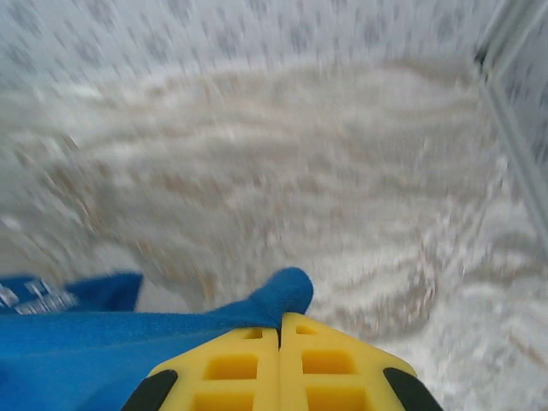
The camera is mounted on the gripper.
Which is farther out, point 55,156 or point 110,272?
point 55,156

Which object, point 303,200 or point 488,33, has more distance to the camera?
point 488,33

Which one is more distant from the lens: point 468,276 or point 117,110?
point 117,110

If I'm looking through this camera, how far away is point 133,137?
0.499 metres

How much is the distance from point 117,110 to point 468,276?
0.544 metres

